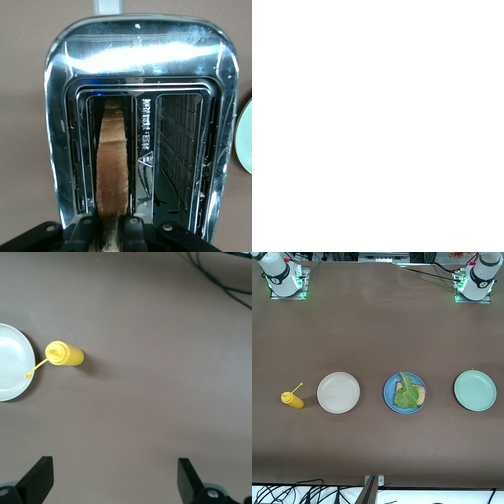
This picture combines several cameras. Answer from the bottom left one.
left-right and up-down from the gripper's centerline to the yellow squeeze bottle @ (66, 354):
Left by 0.117 meters, up by 0.088 meters.
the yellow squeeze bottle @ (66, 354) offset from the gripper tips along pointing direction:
0.276 meters.
